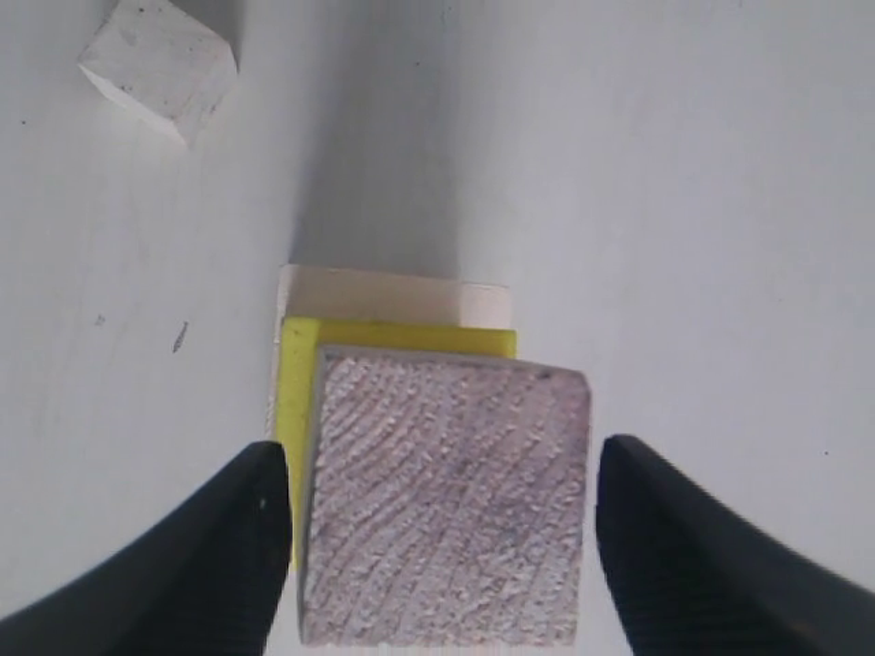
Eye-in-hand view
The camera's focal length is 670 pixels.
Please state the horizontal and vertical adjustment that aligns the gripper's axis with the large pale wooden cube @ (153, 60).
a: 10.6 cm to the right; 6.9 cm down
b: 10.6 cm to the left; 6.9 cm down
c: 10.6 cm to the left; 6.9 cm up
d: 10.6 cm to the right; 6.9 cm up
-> c
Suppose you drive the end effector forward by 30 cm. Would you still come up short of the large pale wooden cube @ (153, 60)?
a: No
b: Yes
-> a
